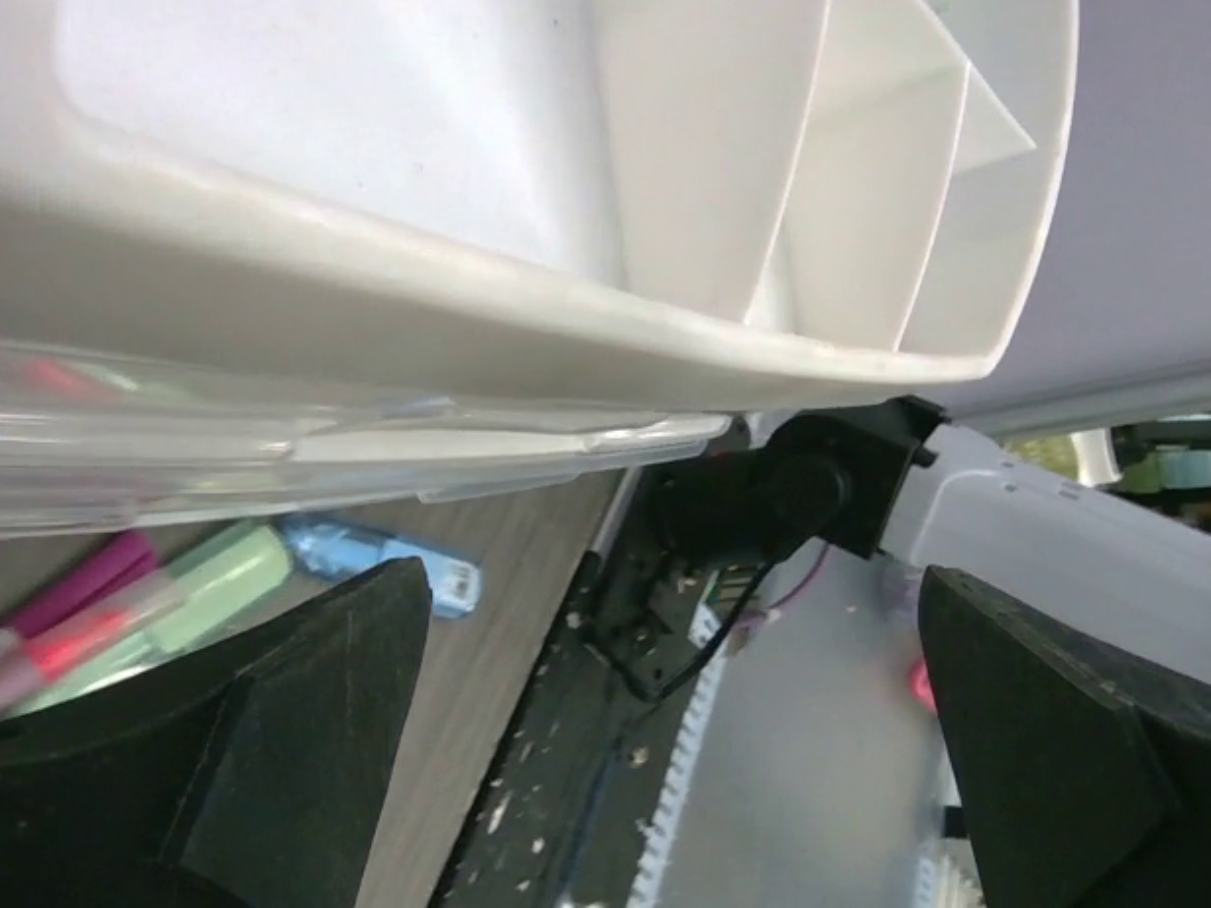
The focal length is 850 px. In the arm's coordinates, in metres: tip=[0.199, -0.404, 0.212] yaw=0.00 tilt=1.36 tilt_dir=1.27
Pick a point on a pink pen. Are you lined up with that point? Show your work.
Pink pen: pixel (38, 663)
Where the gripper would land if it went straight down: (153, 659)
Gap right in the image: about -0.031 m
Gap up in the image: about -0.005 m
Image right, in the arm's axes = (cos(yaw), sin(yaw)) = (cos(0.00), sin(0.00)) = (1.000, 0.000)
Image up, in the arm's axes = (-sin(yaw), cos(yaw)) = (0.000, 1.000)
Move = gap right * image right + gap up * image up = -0.031 * (1.000, 0.000) + (-0.005) * (0.000, 1.000) = (-0.031, -0.005) m
New position = tip + move = (0.199, -0.404) + (-0.031, -0.005) = (0.168, -0.409) m
Length of the move = sqrt((-0.031)^2 + (-0.005)^2) = 0.031 m
Lined up (within 0.02 m)? 0.031 >= 0.02, so no
